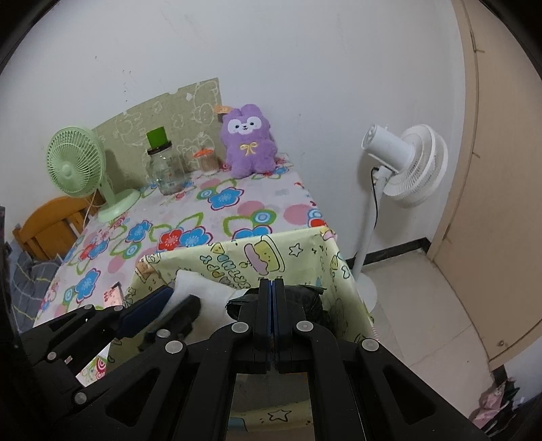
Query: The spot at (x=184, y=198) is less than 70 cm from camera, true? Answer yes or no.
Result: Yes.
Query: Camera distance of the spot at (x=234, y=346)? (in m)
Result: Approximately 0.070 m.
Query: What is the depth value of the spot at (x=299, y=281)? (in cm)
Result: Approximately 22.1 cm.
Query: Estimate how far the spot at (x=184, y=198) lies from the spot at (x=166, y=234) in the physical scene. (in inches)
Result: Approximately 5.7 in.
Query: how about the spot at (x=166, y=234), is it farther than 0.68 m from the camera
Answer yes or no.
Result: No.
